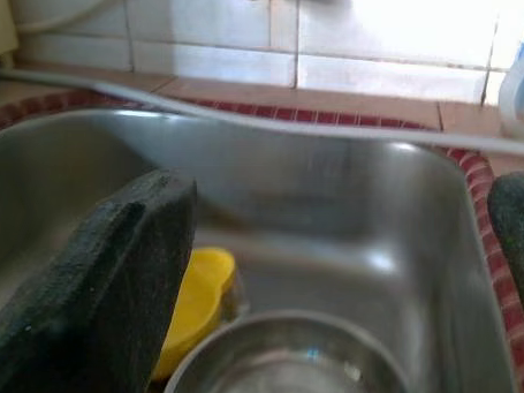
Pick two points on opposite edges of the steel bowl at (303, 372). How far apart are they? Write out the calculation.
True size ≈ 15.4 cm
Edges: (176, 372), (400, 372)
Size in the image = 400 − 176 = 224 px
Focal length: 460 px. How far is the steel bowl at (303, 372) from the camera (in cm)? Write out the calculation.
Depth = focal length × true size / size in the image = 460 × 15.4 / 224 = 31.6 cm
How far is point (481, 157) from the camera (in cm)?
35.3
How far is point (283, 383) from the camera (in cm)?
33.3
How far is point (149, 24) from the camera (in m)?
0.486
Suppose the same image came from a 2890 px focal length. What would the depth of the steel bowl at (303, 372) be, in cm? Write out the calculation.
Depth = focal length × true size / size in the image = 2890 × 15.4 / 224 = 198.7 cm
